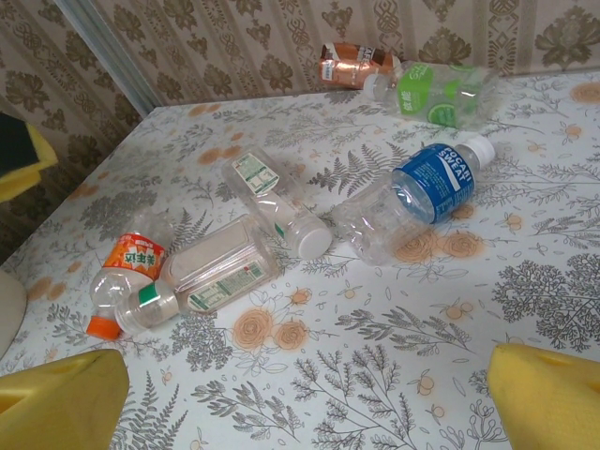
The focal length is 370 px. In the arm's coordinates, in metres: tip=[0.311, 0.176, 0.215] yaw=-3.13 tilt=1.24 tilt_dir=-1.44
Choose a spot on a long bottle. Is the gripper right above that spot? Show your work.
Long bottle: at (267, 189)
Going straight down, the gripper lands: below the image
Error right in the image ≈ -0.084 m
Error up in the image ≈ 0.253 m
Image right, in the arm's axes = (cos(yaw), sin(yaw)) = (cos(-3.13), sin(-3.13)) = (-1.000, -0.012)
Image up, in the arm's axes = (-sin(yaw), cos(yaw)) = (0.012, -1.000)
Move = error right × image right + error up × image up = -0.084 × (-1.000, -0.012) + 0.253 × (0.012, -1.000) = (0.087, -0.252) m
New position = tip + move = (0.311, 0.176) + (0.087, -0.252) = (0.398, -0.076) m
Distance to move = √(0.087² + (-0.252)²) = 0.267 m
Lined up (within 0.02 m)? 0.267 ≥ 0.02, so no
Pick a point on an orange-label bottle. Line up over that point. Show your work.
Orange-label bottle: at (136, 253)
Going straight down, the gripper lands: below the image
Error right in the image ≈ -0.246 m
Error up in the image ≈ 0.224 m
Image right, in the arm's axes = (cos(yaw), sin(yaw)) = (cos(-3.13), sin(-3.13)) = (-1.000, -0.012)
Image up, in the arm's axes = (-sin(yaw), cos(yaw)) = (0.012, -1.000)
Move = error right × image right + error up × image up = -0.246 × (-1.000, -0.012) + 0.224 × (0.012, -1.000) = (0.249, -0.221) m
New position = tip + move = (0.311, 0.176) + (0.249, -0.221) = (0.560, -0.045) m
Distance to move = √(0.249² + (-0.221)²) = 0.333 m
Lined up to begin with (within 0.02 m)? 0.333 ≥ 0.02, so no
